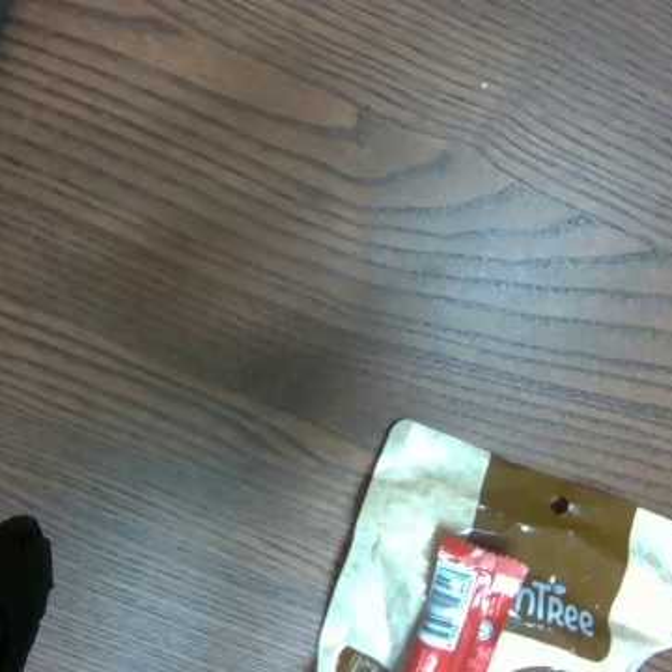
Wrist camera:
1. When passing the brown snack pouch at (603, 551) over to the red wrapper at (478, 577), does the object travel rightward in the photo?
no
2. A gripper sweeps horizontally across the image from the left edge to the right edge. Which does it pass first, the red wrapper or the brown snack pouch?
the red wrapper
